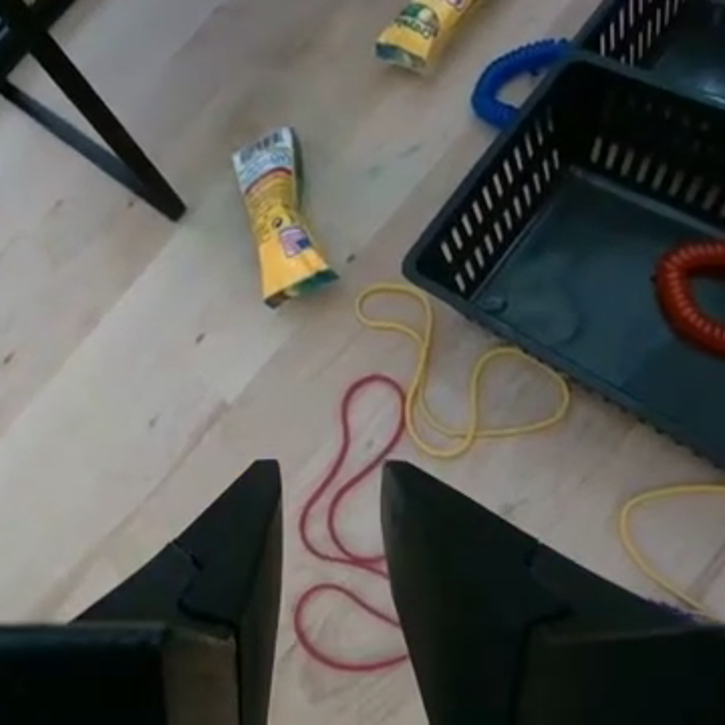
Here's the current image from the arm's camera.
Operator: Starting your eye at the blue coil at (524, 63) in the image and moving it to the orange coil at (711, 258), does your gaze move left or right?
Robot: right
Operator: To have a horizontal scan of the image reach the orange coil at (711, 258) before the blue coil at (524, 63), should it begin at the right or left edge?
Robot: right
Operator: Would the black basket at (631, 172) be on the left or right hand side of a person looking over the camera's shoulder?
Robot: right
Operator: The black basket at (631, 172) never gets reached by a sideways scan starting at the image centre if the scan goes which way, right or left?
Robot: left
